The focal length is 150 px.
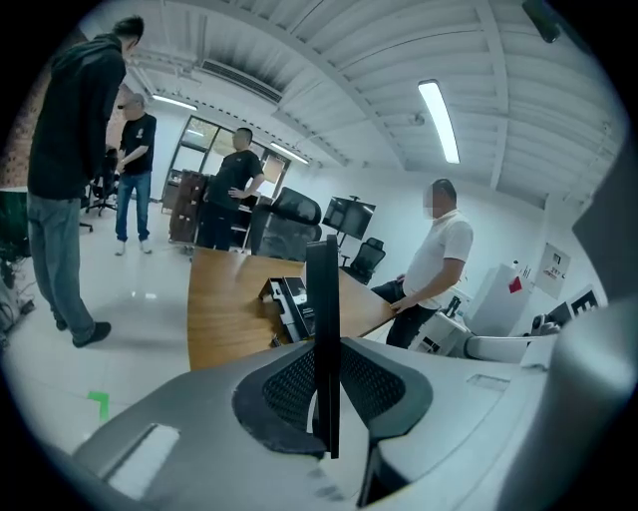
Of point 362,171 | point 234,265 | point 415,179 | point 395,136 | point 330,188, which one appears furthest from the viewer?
point 330,188

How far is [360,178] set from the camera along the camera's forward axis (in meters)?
3.06

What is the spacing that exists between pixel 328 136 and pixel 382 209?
193.0cm

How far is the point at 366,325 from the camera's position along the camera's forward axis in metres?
0.53

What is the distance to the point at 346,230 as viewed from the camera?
9.292ft

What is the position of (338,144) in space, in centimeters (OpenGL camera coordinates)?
(38.3, 246.7, -283.5)

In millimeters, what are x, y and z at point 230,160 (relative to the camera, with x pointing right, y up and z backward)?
(-854, 918, -1158)

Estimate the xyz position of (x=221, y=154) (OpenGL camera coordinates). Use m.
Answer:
(-2.734, 2.835, -3.234)

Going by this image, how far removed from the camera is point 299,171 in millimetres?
4179

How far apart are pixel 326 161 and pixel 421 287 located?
4.20m

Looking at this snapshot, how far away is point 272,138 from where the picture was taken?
11.143 feet

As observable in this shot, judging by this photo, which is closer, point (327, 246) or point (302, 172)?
point (327, 246)

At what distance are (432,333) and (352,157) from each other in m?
3.77

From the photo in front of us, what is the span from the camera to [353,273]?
237.9 cm

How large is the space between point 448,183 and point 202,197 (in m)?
2.23

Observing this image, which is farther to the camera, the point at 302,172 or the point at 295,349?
the point at 302,172

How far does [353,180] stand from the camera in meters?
3.20

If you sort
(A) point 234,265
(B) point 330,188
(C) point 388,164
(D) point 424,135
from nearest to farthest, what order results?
(A) point 234,265, (D) point 424,135, (C) point 388,164, (B) point 330,188

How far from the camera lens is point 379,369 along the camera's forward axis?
0.06m

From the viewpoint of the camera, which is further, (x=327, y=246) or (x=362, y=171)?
(x=362, y=171)

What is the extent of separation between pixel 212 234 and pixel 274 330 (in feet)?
4.72

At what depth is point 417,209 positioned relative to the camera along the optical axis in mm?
2145

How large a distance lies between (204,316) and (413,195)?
292.2 centimetres
